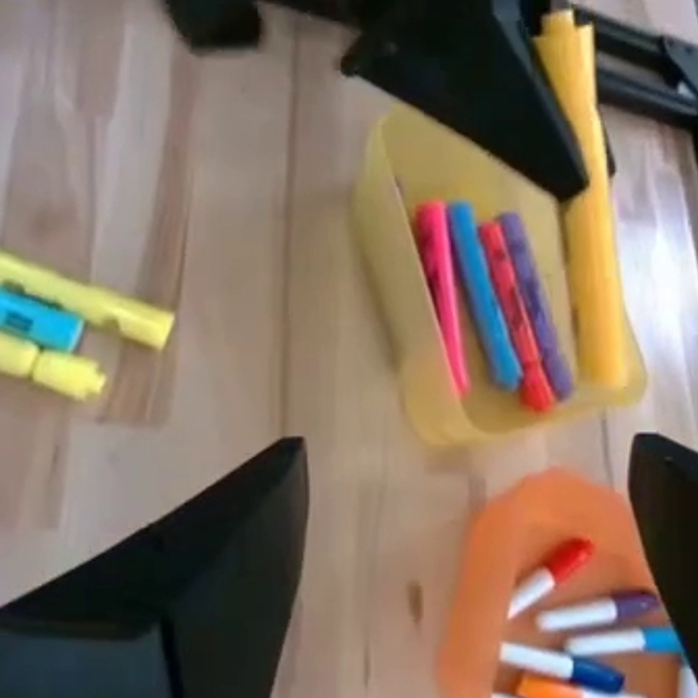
To get the orange bin at pixel (491, 578) onto the yellow bin at pixel (491, 310), is the required image direction down or up? Up.
Determine whether the orange bin at pixel (491, 578) must be displaced right or left in the image frame to align with the gripper. Left.
Should the yellow bin at pixel (491, 310) be slid right or left to be centred horizontally, assuming the camera doesn't move? Left.
